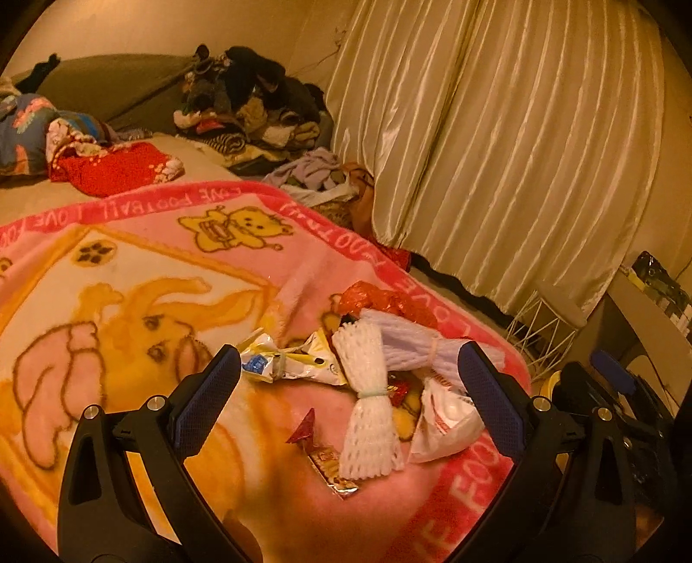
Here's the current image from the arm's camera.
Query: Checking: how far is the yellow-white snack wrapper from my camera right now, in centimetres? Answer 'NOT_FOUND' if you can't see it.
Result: 22.8 cm
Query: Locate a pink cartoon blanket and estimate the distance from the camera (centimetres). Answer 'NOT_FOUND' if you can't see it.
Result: (130, 268), 28.9 cm
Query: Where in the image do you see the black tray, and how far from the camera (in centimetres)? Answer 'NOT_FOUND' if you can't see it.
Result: NOT_FOUND
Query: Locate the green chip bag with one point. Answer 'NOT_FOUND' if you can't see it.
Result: NOT_FOUND
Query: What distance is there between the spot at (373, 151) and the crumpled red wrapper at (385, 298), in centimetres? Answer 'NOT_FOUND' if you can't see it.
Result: 145.6 cm
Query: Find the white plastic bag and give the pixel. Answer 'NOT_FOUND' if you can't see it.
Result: (446, 425)
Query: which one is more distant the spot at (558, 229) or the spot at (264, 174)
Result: the spot at (264, 174)
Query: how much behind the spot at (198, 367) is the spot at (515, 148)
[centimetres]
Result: 84.5 cm
